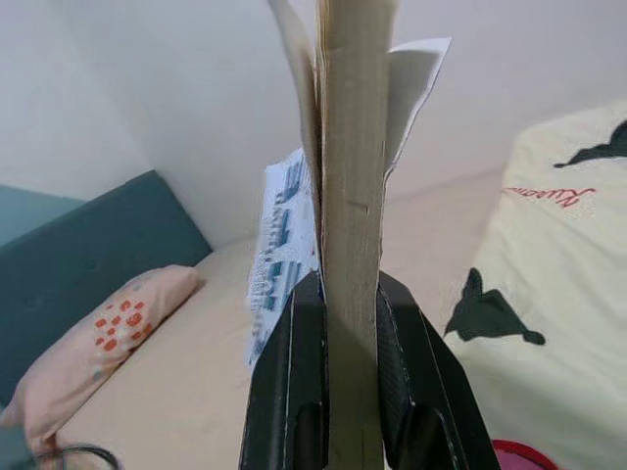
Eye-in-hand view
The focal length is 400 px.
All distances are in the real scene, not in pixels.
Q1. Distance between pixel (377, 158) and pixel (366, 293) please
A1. 2.7 centimetres

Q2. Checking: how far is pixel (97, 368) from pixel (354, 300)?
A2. 116.7 centimetres

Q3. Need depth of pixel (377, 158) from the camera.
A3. 8.0 centimetres

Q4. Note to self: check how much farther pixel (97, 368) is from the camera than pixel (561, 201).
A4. 36.5 centimetres

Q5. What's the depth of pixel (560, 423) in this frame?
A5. 31.7 centimetres

